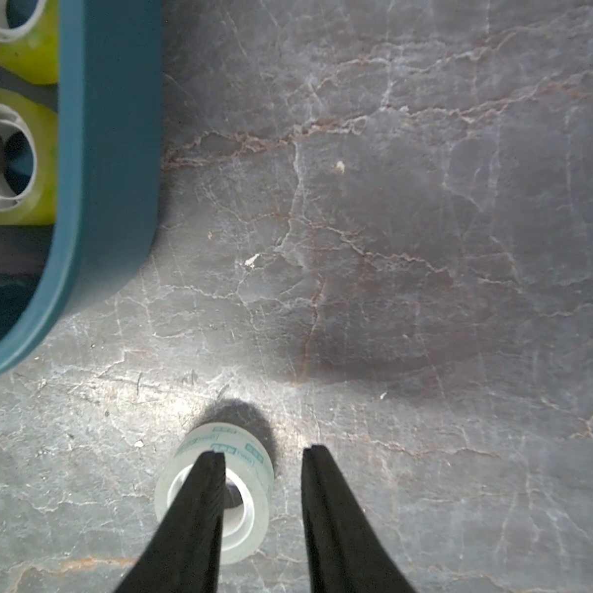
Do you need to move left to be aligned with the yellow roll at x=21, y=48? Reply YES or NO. YES
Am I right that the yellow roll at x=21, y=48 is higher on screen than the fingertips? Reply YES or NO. YES
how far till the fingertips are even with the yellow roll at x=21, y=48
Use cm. 7.7 centimeters
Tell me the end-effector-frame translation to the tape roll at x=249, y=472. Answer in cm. left 0.6 centimeters, down 2.7 centimeters and forward 2.1 centimeters
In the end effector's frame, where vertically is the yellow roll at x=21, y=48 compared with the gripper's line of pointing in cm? up 10.6 centimeters
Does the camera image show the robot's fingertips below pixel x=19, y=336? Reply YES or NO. YES
